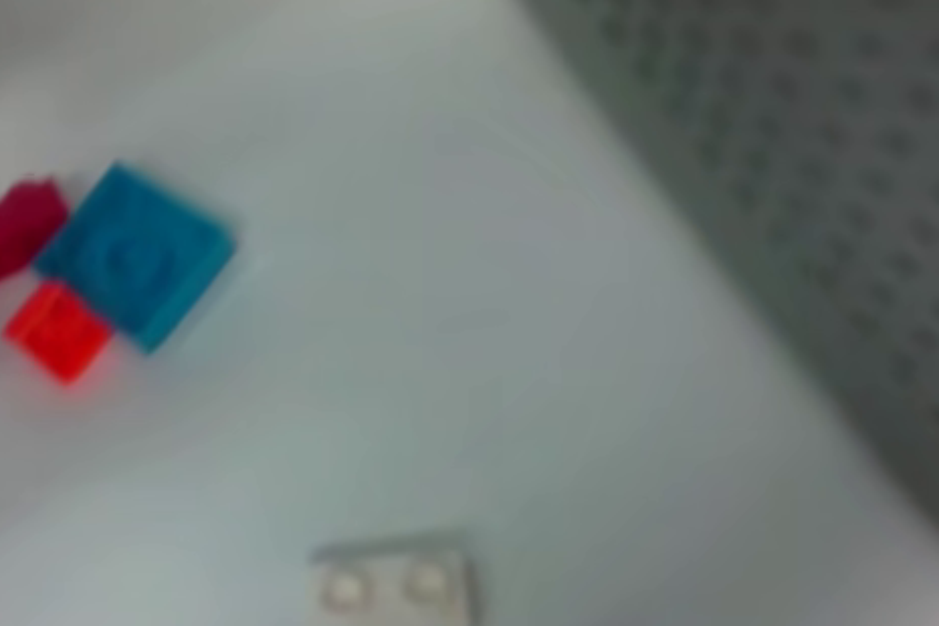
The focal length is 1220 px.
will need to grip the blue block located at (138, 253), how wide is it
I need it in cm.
3.3

